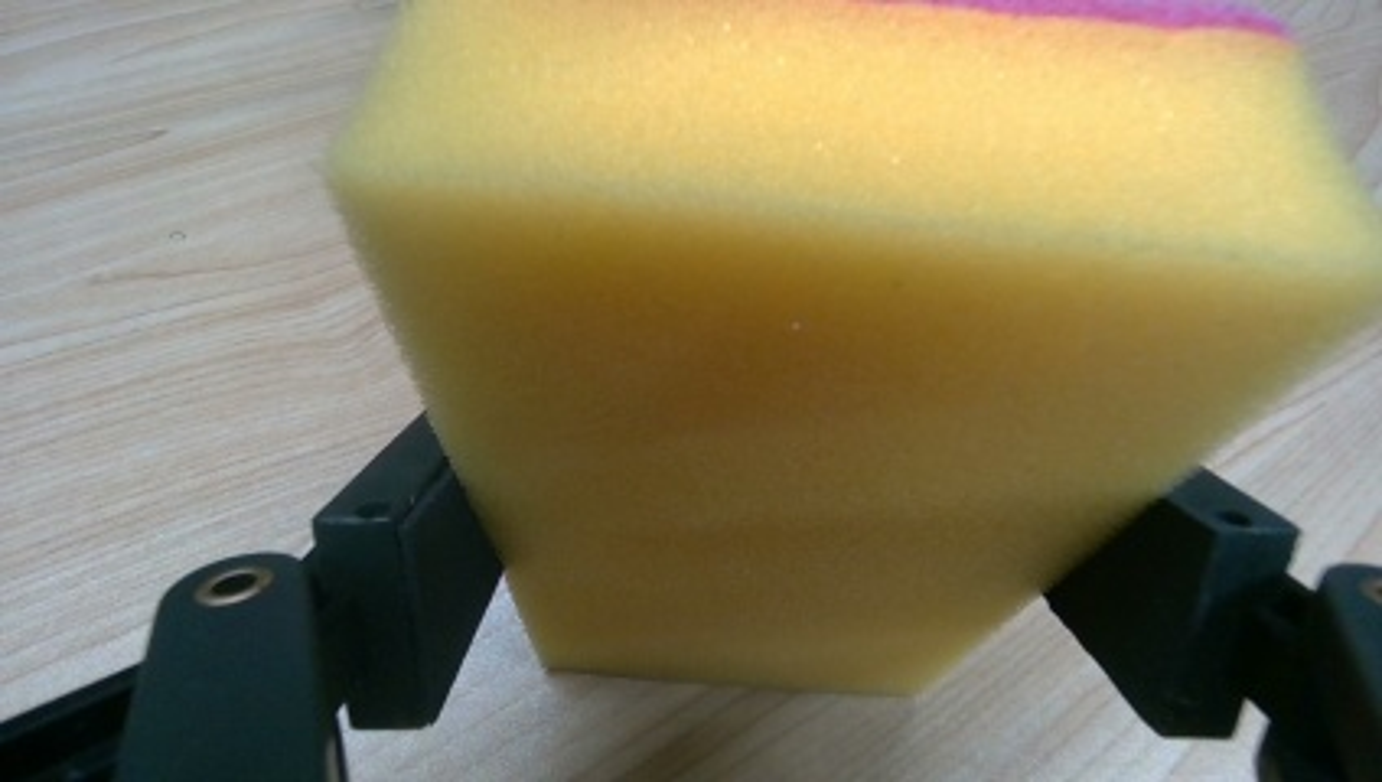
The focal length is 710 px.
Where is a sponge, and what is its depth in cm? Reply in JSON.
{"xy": [849, 376], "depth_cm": 4.7}
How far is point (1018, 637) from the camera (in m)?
0.138
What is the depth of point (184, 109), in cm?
21.9
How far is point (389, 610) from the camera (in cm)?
6.7
